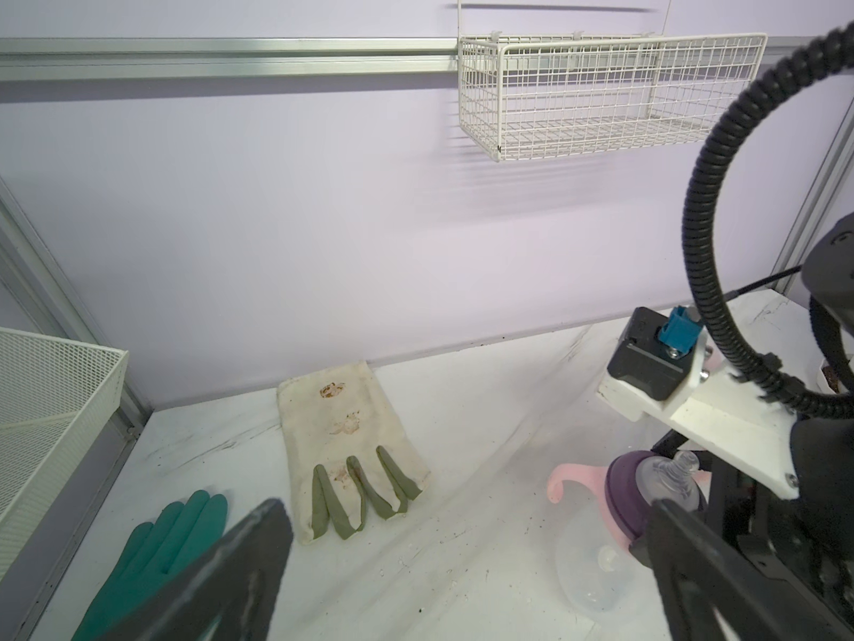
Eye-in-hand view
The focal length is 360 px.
Question: How far up or down in the gripper frame must the TCP shift to be aligned with the pink-handled baby bottle at pixel (596, 560), in centimetres?
Answer: 27.1cm down

Question: Report fingertip-to-bare nipple at pixel (669, 478) range. Answer in centimetres.
Answer: ~20.9cm

Question: How deep is the pink-handled baby bottle at pixel (596, 560) relative to the fingertips, in the gripper's pointing direction, in centimetres?
Answer: ~15.1cm

Question: With respect to the gripper, is the pink-handled baby bottle at pixel (596, 560) located on the left or on the right?
Answer: right

